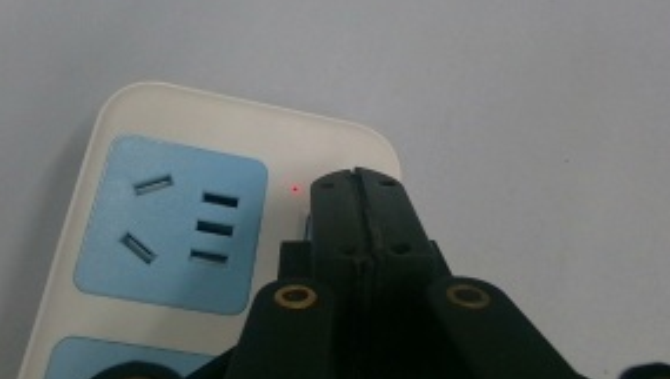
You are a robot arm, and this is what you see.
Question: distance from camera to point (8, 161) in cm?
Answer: Point (8, 161) sits about 13 centimetres away.

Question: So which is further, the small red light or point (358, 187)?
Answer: The more distant is the small red light.

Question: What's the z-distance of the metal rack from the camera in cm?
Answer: I don't see a metal rack.

